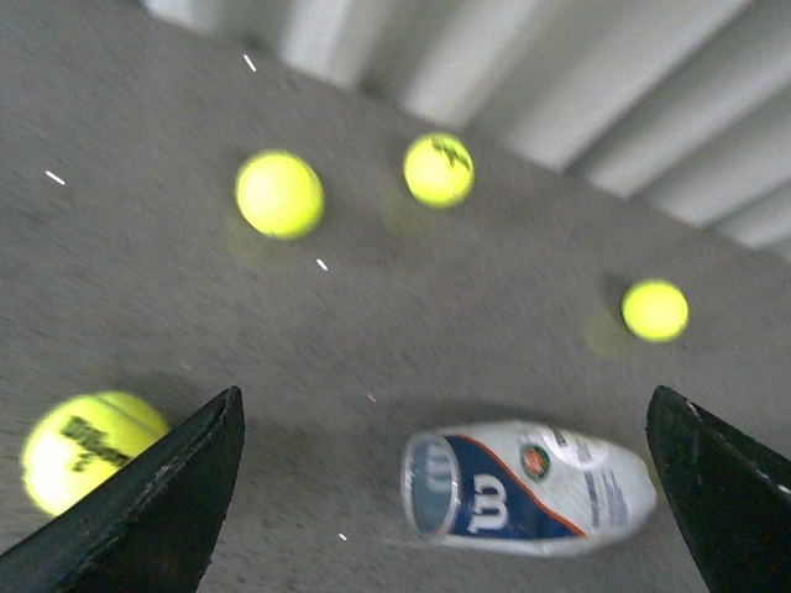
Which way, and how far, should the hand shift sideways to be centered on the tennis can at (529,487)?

Just about 8.4 cm to the right.

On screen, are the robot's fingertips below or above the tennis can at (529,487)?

In the photo, the robot's fingertips are above the tennis can at (529,487).

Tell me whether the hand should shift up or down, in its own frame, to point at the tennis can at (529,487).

It's down in the gripper's frame.

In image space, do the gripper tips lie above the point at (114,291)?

No.

